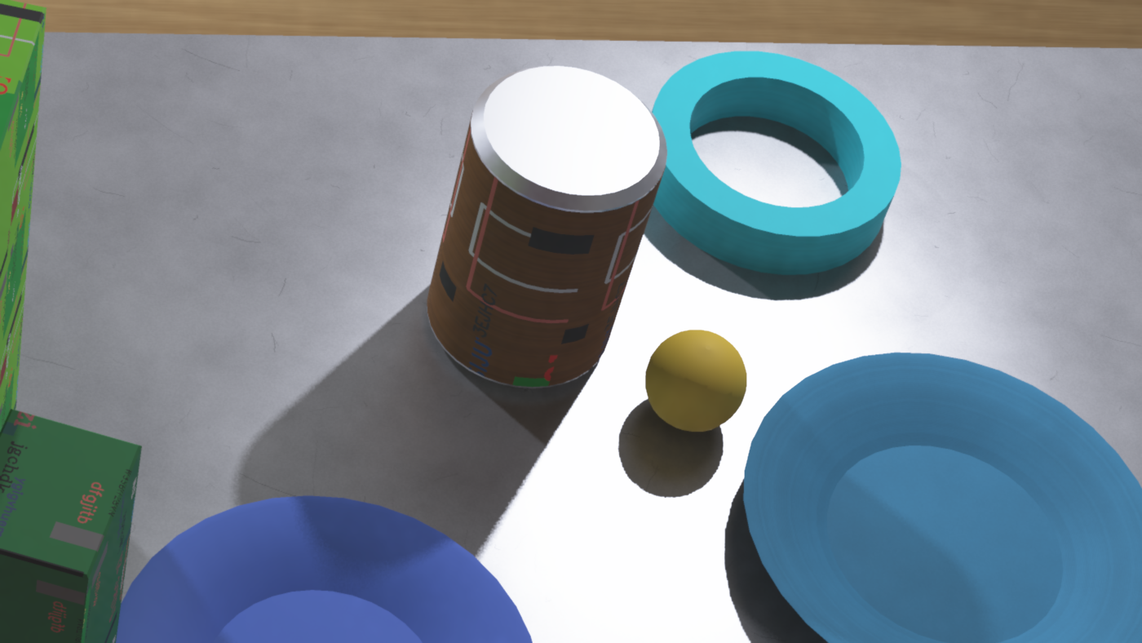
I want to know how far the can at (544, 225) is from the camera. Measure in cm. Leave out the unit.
98.3
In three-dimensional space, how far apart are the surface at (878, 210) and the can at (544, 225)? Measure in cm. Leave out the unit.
19.9
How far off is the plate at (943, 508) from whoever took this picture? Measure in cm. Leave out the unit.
105.4
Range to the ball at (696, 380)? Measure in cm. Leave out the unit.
103.0
